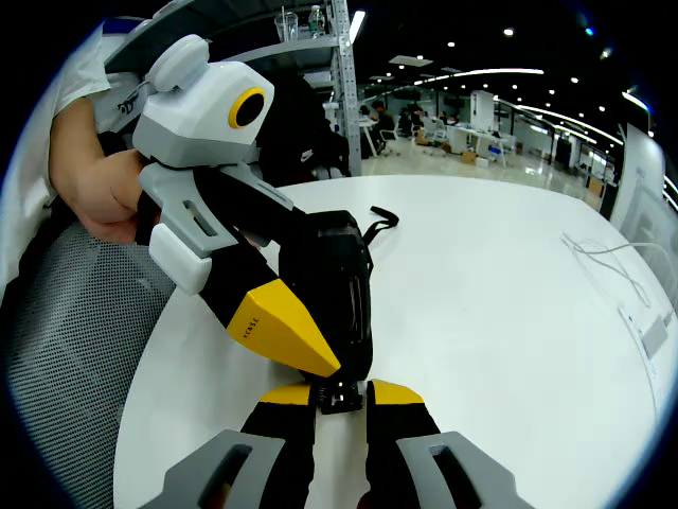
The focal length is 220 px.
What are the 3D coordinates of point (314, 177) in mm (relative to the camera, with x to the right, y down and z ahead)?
(-123, -407, 927)

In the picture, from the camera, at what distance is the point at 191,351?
0.158m

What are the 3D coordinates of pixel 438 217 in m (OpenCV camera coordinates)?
(0.139, -0.075, 0.299)

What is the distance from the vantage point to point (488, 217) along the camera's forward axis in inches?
11.53

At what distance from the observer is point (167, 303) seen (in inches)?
8.17

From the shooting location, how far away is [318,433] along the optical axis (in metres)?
0.110

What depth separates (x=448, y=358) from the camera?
13.8 centimetres

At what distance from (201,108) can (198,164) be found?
35 millimetres

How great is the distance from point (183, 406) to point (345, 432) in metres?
0.126

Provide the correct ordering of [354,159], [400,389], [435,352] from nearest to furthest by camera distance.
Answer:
[400,389]
[435,352]
[354,159]

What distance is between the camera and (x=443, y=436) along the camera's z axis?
0.168ft

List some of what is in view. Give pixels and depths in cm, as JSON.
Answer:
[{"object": "blade", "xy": [341, 397], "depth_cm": 11.7}, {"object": "case", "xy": [339, 276], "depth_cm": 10.7}]

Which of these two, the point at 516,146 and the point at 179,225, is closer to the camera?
the point at 179,225

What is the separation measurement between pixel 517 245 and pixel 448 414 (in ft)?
0.804

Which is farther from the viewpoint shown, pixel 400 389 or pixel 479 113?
pixel 479 113

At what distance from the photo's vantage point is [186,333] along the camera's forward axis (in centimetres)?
17.4

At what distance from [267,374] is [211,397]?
0.050 meters

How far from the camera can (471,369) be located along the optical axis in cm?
12.8
